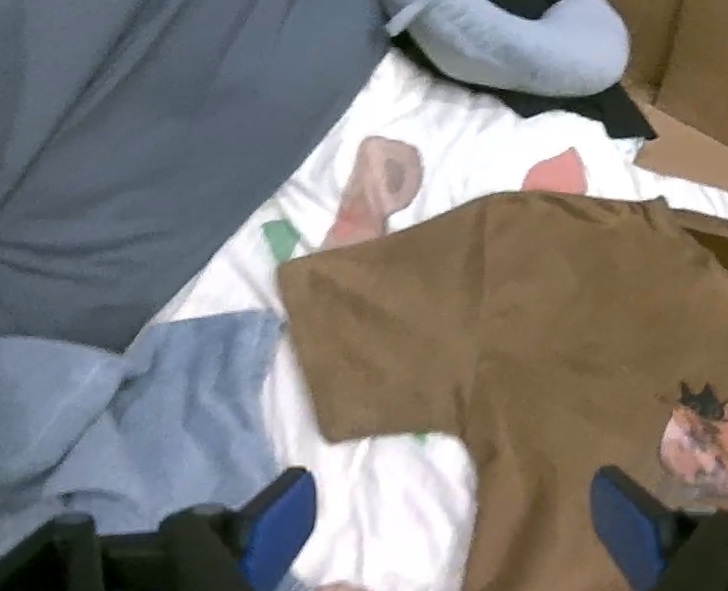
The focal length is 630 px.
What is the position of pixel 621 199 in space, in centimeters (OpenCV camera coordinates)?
(24.9, -9.6, 56.9)

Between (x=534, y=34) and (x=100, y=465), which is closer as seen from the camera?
(x=100, y=465)

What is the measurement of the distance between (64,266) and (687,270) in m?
0.545

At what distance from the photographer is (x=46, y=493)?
0.348 meters

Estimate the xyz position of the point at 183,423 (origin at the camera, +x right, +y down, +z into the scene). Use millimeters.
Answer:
(-145, 99, 476)

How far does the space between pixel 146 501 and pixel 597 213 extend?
45.8 centimetres

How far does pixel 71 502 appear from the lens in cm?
35.7

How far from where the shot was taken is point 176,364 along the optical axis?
51.8cm

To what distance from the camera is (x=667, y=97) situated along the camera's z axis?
0.705 m

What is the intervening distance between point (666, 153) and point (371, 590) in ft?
1.933

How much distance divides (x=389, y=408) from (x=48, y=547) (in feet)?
1.293

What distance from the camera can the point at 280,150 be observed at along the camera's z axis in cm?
57.2

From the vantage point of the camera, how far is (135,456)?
43.9cm

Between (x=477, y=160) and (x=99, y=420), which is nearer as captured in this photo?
(x=99, y=420)

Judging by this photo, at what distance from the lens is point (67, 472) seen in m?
0.364

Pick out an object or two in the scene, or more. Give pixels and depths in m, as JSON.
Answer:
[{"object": "brown T-shirt", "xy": [627, 345], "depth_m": 0.484}, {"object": "grey neck pillow", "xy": [501, 26], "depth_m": 0.555}, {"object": "patterned bedsheet", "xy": [408, 488], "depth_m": 0.441}, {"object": "crumpled light blue garment", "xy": [38, 413], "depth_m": 0.379}]

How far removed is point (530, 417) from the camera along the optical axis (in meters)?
0.455
